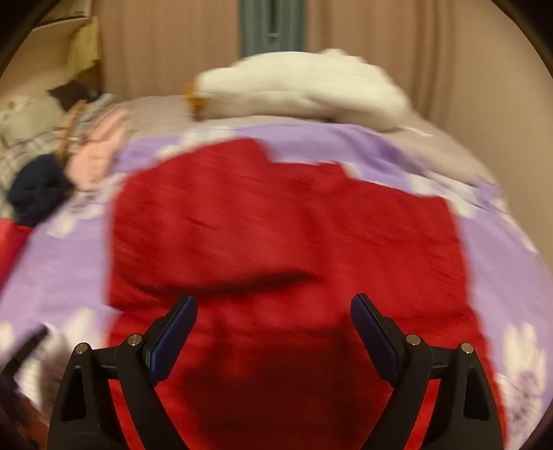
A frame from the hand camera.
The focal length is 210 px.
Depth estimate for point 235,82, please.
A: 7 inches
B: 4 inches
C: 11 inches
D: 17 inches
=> D
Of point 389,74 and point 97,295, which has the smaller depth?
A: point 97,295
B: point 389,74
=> A
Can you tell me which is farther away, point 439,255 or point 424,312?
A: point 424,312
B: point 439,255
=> B
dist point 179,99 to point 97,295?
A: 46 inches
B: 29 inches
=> A
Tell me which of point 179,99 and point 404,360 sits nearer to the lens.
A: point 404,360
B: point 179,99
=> A
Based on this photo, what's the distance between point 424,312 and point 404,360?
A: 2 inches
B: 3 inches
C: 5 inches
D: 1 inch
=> C
